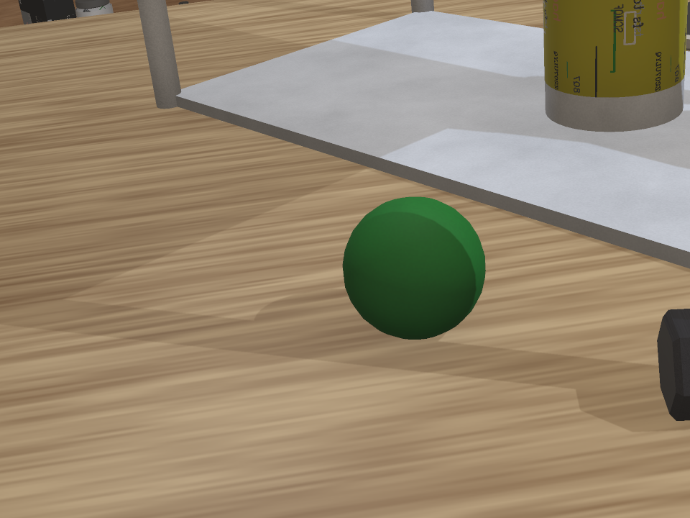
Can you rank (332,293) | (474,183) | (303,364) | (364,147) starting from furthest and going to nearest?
(364,147), (474,183), (332,293), (303,364)

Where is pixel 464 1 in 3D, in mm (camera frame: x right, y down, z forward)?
(78, -168, 707)

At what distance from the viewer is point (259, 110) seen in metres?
0.53

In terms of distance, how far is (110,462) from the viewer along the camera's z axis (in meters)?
0.29

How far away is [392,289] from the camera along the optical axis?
1.008ft

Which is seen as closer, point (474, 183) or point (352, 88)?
point (474, 183)

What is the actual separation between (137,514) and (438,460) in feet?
0.25

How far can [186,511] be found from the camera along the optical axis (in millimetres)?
268

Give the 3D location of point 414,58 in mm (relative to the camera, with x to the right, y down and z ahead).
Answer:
(37, -107, 579)

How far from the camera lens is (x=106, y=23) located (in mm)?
753

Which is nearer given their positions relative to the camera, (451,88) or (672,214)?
(672,214)

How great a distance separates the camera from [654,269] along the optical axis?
1.166 feet

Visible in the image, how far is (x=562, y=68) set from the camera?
1.492ft

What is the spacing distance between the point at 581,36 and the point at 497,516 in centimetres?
24.7

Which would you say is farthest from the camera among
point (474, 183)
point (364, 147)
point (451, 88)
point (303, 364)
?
point (451, 88)

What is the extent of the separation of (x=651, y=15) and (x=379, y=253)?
0.19 meters

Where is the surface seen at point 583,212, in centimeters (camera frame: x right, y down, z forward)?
(8.5, -1.6, 38.6)

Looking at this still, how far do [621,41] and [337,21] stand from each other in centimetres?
28.9

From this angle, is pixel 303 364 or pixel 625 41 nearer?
pixel 303 364

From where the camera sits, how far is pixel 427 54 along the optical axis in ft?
1.92

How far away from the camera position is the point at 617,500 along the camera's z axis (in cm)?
25.6

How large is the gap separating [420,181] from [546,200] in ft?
0.20
